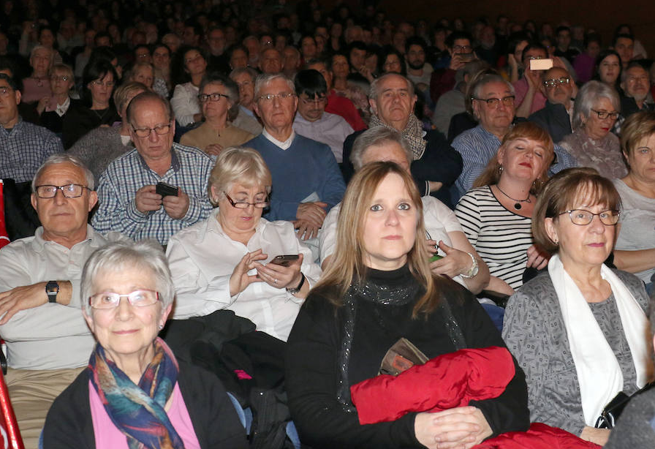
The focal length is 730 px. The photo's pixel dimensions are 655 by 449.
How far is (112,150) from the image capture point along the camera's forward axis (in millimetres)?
4257

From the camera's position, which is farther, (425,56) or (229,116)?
(425,56)

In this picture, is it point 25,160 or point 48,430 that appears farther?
point 25,160

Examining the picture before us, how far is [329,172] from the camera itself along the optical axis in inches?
161

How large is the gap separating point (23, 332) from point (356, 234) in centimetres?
125

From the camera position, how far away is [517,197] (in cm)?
353

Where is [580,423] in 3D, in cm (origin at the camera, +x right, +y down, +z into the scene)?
(81, 63, 233)

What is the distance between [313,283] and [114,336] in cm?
114

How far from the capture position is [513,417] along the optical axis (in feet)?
6.81

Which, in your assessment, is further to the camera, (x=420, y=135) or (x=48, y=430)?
(x=420, y=135)

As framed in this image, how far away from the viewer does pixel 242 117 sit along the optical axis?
5320mm

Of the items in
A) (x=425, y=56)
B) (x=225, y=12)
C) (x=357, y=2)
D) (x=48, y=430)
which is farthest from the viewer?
(x=357, y=2)

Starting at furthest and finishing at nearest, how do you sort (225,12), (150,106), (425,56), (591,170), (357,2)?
(357,2)
(225,12)
(425,56)
(150,106)
(591,170)

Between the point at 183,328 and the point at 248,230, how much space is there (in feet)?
2.09

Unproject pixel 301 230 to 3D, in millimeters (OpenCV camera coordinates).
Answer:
(-129, 31, 3640)

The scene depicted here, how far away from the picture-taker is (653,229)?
3703 mm

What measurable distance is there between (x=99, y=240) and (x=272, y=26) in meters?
9.36

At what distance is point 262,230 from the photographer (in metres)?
3.10

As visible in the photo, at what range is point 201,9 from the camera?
11.5 metres

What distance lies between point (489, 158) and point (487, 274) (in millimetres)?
1454

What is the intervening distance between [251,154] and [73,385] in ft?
4.49

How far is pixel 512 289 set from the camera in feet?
11.1

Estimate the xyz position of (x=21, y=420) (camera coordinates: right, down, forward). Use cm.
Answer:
(-98, 63, 234)
